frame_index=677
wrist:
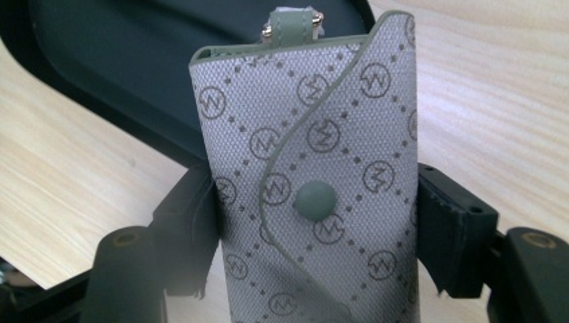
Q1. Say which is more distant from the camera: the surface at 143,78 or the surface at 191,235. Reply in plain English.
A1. The surface at 143,78 lies farther out.

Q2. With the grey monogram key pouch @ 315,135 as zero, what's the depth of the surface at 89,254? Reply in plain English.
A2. The gap is 180 mm.

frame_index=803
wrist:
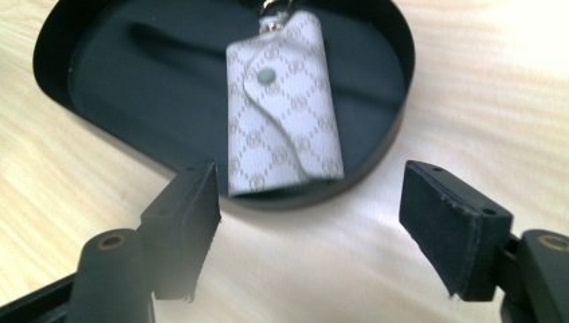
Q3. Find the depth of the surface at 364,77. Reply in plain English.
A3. Roughly 177 mm from the viewpoint.

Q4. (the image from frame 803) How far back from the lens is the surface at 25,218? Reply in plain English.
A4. It's 212 mm away.

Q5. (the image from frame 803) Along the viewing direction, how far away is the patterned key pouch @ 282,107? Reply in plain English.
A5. The patterned key pouch @ 282,107 sits about 155 mm away.

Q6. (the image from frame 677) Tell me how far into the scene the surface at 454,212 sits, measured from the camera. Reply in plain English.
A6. It's roughly 68 mm from the lens.

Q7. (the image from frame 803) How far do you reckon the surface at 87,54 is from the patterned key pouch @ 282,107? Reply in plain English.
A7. Roughly 214 mm.

